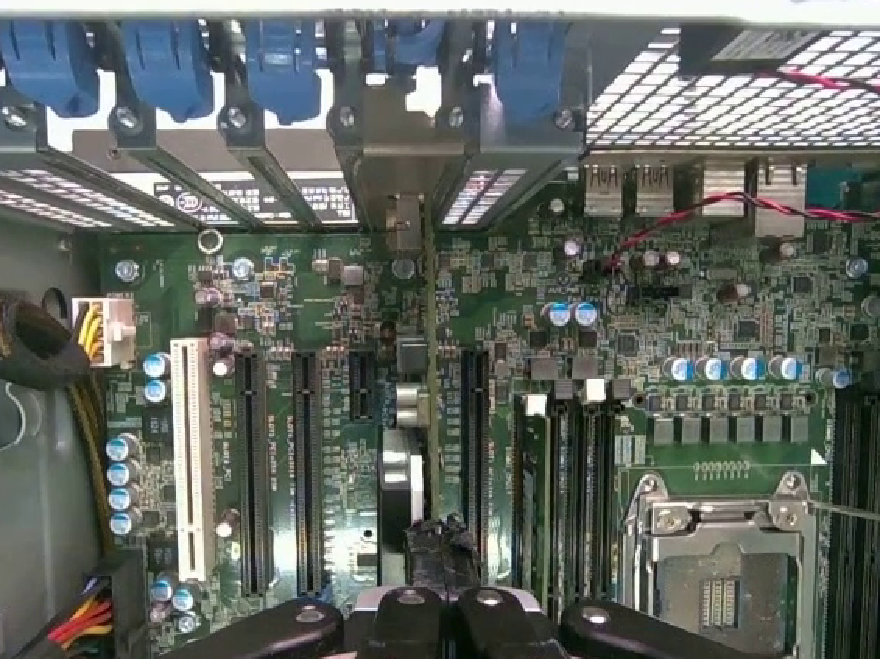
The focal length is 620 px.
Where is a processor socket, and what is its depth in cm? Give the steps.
Location: (718, 567)
Endpoints: (622, 572), (815, 572)
Apparent size = 815 - 622 = 193 px
Physical size ≈ 7.7 cm
Distance = focal length × physical size / apparent size = 620 × 7.7 / 193 = 24.7 cm
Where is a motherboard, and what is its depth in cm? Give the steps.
Location: (619, 416)
Endpoints: (108, 416), (835, 442)
Apparent size = √((835 - 108)² + (442 - 416)²) = 727 px
Physical size ≈ 27.4 cm
Distance = focal length × physical size / apparent size = 620 × 27.4 / 727 = 23.4 cm
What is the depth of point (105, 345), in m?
0.199
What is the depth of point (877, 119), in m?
0.163
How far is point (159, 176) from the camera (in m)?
0.142
